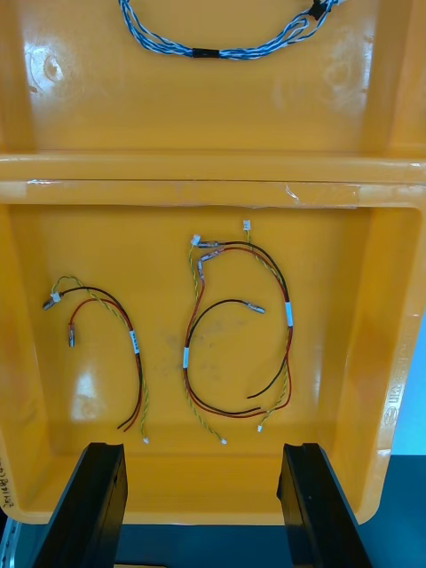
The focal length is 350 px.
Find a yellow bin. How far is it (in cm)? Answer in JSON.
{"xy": [297, 174], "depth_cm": 21.8}
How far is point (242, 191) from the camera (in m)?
0.222
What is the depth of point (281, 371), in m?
0.340
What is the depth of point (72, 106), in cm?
26.1
